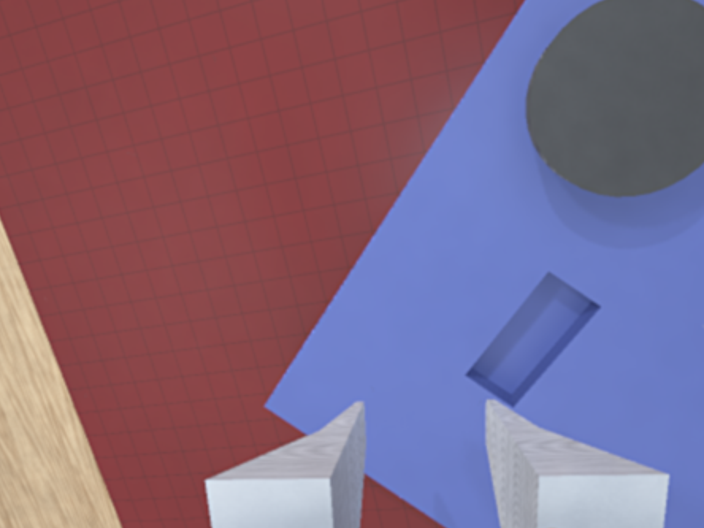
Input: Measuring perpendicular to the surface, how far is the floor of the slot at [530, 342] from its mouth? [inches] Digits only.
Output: 0.4
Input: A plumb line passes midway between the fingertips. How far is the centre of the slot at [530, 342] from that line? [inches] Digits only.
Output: 1.2
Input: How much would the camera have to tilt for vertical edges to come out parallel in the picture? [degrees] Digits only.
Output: 69
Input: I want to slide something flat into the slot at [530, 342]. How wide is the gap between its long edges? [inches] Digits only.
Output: 0.8
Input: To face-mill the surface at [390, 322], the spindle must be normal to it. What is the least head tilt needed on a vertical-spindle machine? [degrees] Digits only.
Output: 0
